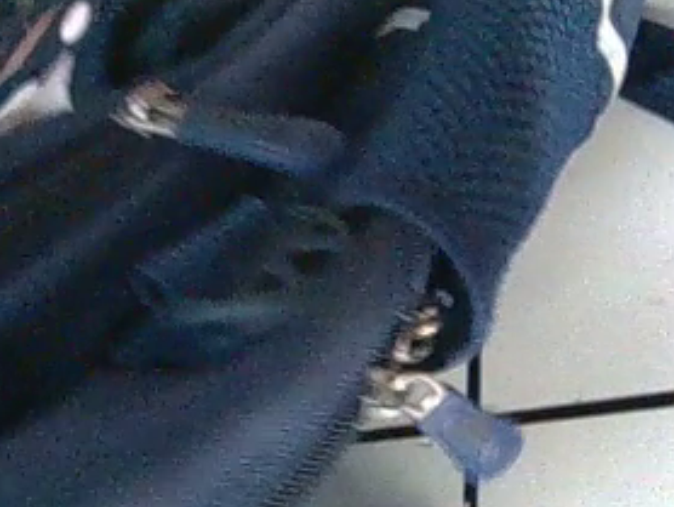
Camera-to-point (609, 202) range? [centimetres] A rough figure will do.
26 cm.
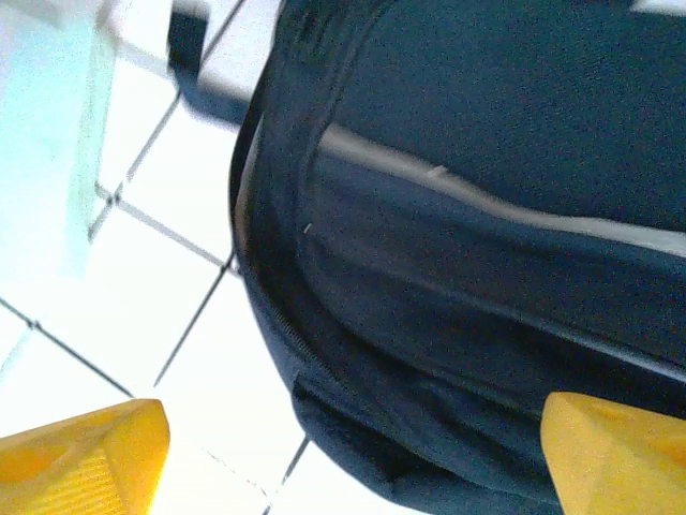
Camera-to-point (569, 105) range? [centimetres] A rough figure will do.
20 cm.
